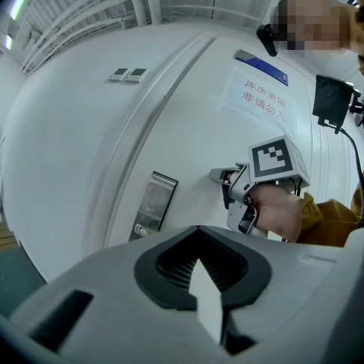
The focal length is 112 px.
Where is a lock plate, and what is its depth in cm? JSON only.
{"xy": [153, 205], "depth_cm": 26.8}
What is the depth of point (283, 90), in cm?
35.9
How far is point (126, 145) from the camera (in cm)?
30.2
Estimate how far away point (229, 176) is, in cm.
21.0
